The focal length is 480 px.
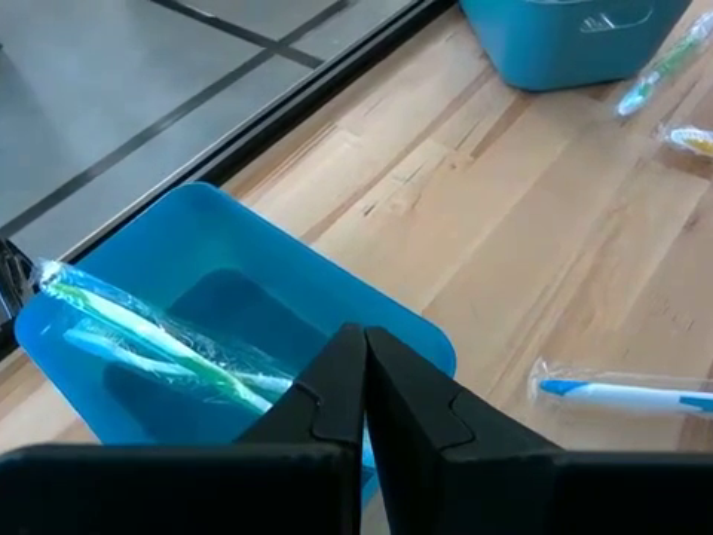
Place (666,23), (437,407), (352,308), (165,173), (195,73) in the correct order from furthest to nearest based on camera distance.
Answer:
(195,73) > (165,173) > (666,23) > (352,308) > (437,407)

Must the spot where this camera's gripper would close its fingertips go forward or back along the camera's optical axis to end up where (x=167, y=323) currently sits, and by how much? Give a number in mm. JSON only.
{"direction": "forward", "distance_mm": 123}

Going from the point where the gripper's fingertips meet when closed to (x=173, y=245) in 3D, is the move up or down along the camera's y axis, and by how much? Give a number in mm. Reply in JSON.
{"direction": "up", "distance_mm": 33}

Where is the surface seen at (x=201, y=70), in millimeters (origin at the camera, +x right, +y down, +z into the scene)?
(-701, -887, 2116)

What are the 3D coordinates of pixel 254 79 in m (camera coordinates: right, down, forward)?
(-0.440, -0.807, 2.040)

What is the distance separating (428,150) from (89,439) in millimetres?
301

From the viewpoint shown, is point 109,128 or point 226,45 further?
point 226,45

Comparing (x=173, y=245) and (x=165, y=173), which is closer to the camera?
(x=173, y=245)

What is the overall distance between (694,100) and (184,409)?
1.418ft

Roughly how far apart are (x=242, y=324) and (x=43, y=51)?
9.201ft

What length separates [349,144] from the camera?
1.270 ft

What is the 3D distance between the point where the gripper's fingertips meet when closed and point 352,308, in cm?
14.0

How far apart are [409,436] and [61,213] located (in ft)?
6.183

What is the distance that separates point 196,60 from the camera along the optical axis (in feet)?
7.162

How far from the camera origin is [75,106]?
79.62 inches

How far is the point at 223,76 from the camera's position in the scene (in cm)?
207.6

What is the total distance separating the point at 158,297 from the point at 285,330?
0.277 ft

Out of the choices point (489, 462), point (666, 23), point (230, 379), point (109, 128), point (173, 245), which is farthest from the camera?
point (109, 128)

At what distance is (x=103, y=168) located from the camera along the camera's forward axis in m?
1.746

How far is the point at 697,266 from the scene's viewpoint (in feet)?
0.985

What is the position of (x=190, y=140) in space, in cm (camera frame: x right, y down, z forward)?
(-64.3, -49.2, 181.7)

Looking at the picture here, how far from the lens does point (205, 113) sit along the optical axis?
6.282 feet

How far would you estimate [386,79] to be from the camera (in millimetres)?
436

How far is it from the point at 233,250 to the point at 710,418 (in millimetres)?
270

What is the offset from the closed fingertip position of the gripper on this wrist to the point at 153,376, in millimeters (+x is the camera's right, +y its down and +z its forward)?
(-102, 34, 122)

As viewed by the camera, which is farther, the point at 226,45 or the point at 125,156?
the point at 226,45

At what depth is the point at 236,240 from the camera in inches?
11.67
